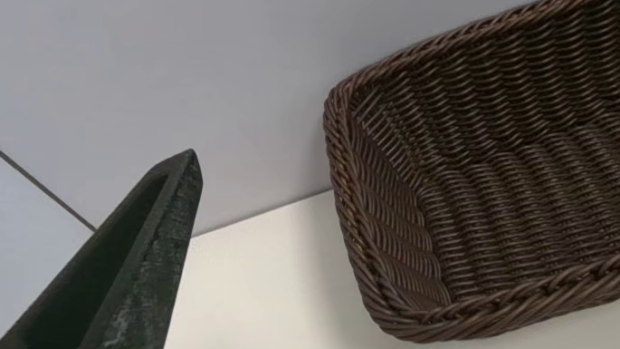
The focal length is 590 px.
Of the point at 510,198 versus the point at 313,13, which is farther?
the point at 510,198

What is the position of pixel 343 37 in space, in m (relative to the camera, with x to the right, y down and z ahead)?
(0.023, -0.088, 0.378)

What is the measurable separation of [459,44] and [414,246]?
13.3cm

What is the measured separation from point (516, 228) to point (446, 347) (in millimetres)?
90

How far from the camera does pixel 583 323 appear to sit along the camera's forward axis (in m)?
0.33

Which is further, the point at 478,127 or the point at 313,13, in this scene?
the point at 478,127

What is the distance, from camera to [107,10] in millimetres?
354

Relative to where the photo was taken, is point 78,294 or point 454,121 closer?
point 78,294

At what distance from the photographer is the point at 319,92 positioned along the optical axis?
1.343 ft

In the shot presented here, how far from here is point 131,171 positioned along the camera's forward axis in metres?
0.45

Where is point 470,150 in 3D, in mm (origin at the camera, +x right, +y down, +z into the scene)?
(119, -18, 422)

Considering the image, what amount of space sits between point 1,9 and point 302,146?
208 millimetres

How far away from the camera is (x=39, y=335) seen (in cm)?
7.9

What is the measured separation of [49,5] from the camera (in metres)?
0.35

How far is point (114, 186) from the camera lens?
461 mm

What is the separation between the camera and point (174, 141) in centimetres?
43.1

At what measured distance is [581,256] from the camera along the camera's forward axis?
34.6 cm

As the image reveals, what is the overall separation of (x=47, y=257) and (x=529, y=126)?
0.36 meters

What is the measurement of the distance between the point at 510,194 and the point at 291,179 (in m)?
0.17

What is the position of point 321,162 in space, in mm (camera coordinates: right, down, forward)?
(11, -9, 460)

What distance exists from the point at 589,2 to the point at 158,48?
272mm

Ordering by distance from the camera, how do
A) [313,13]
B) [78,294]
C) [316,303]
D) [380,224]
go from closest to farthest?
[78,294], [380,224], [313,13], [316,303]

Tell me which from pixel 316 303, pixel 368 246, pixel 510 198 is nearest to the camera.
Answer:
pixel 368 246
